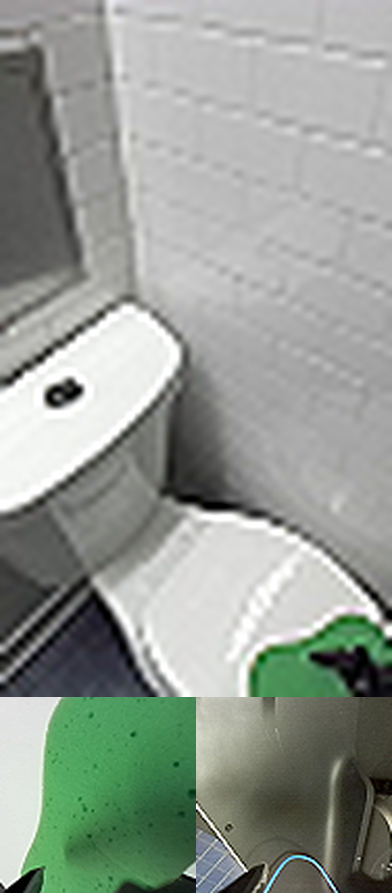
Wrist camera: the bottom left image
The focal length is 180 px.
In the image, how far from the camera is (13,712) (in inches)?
8.45

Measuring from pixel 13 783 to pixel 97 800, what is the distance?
17.6cm

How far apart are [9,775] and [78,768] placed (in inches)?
6.69

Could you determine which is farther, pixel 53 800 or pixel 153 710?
pixel 53 800

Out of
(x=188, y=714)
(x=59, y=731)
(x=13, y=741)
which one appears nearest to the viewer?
(x=188, y=714)

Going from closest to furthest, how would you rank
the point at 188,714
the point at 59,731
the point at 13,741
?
the point at 188,714 → the point at 59,731 → the point at 13,741

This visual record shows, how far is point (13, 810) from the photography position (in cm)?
25.6

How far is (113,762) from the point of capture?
0.349 feet

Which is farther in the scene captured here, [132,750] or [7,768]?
[7,768]

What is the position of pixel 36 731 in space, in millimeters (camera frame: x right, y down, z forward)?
(-71, -74, 203)

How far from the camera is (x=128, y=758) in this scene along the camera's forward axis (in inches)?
4.01

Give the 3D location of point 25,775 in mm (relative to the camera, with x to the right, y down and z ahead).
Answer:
(-94, -26, 227)

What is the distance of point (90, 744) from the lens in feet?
0.364

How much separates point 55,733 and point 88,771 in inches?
1.40

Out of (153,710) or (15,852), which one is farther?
(15,852)

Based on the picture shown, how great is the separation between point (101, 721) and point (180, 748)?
0.143ft

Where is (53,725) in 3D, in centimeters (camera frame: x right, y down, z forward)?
(-3.0, -4.7, 12.0)

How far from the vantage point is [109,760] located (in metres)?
0.107

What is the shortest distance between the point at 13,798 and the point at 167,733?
224 mm

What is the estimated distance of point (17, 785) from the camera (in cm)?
24.0

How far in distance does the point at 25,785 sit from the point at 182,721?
0.646 ft

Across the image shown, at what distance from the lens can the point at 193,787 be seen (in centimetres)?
9.1

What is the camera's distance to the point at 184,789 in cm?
9.2
